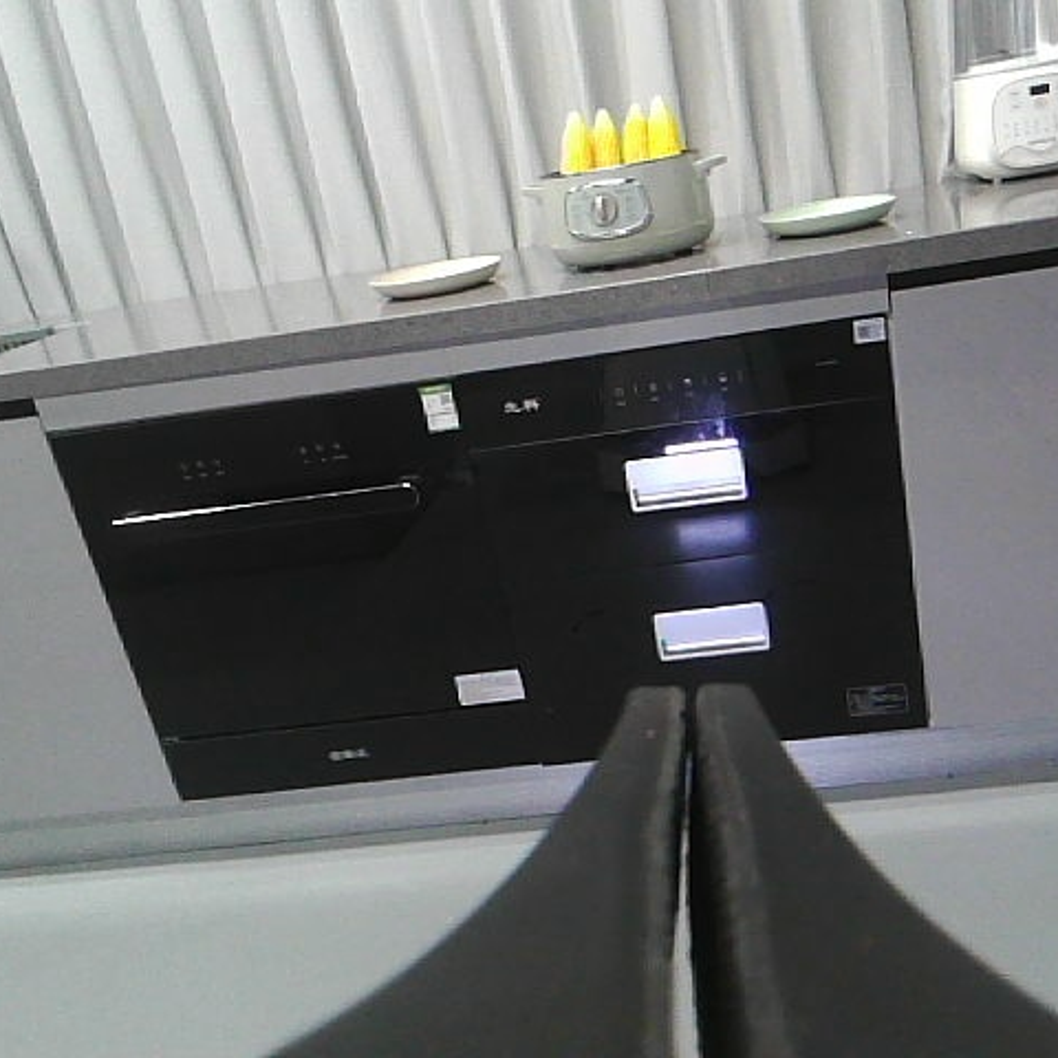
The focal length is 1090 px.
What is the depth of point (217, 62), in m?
1.963
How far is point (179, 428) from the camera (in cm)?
151.9
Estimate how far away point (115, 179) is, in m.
2.040
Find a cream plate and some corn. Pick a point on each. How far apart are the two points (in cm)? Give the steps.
Cream plate: pixel (435, 274), depth ≈ 167.0 cm
Corn: pixel (635, 139), depth ≈ 162.4 cm
Offset across the image ≈ 36.3 cm
Depth offset = 167.0 - 162.4 = 4.6 cm
Straight-line distance = √(offset across the image² + depth offset²) = √(36.3² + 4.6²) = 36.6 cm
